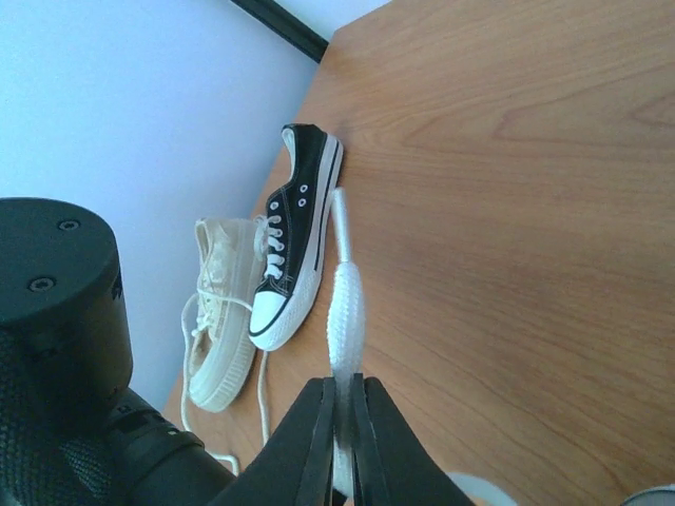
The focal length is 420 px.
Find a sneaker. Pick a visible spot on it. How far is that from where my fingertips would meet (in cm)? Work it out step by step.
Where the fingertips would meet: at (342, 398), depth ≈ 9.5 cm
Sneaker: at (299, 206), depth ≈ 44.3 cm
Forward = object depth − fingertip depth = 44.3 − 9.5 = 34.8 cm
Right of the fingertips ≈ -4.3 cm
Down from the fingertips ≈ -8.3 cm
Total distance = √(forward² + right² + down²) = √(34.8² + (-4.3)² + (-8.3)²) = 36.0 cm
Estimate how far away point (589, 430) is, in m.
0.191
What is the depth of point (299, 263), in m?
0.413
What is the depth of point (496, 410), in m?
0.229
